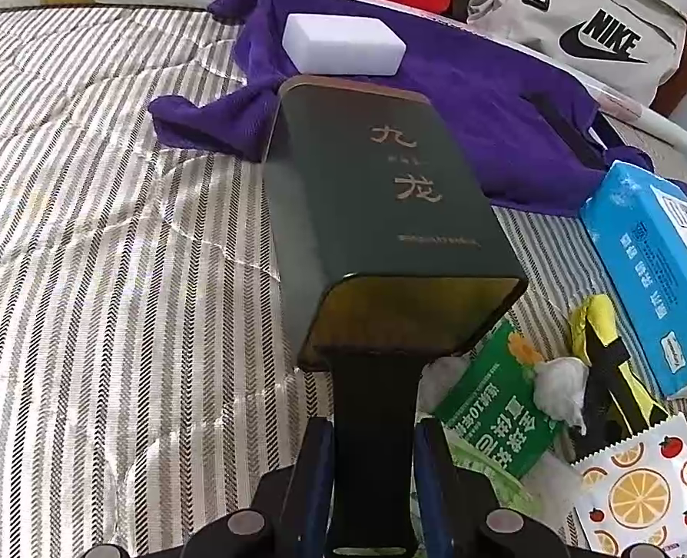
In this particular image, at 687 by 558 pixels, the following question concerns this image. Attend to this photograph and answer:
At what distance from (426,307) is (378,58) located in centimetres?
24.0

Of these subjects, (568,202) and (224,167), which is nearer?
(224,167)

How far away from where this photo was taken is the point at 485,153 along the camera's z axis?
0.264 metres

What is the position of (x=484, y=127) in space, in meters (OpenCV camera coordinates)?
(0.111, -0.123, 0.352)

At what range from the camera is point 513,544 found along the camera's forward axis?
0.223ft

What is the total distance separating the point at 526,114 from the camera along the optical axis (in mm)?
398

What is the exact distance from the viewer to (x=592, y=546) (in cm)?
16.6

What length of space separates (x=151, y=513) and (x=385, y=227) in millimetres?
125

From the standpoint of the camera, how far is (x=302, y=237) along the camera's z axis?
0.550 feet

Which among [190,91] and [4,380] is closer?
[4,380]

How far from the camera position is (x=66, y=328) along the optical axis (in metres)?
0.166

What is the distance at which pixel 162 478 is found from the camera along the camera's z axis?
0.144 m

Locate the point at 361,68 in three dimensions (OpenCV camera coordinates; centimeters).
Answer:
(1.2, -15.8, 32.9)

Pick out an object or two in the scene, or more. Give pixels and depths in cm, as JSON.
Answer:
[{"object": "striped bed", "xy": [19, 256], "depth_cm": 17.9}, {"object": "white block", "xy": [343, 44], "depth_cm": 30.9}, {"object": "green tin", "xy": [388, 210], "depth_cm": 16.1}]

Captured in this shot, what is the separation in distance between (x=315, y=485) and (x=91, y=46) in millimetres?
355

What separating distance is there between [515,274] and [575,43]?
46.3 centimetres

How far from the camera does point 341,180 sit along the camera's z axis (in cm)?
16.5

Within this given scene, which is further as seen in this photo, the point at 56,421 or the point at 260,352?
the point at 260,352
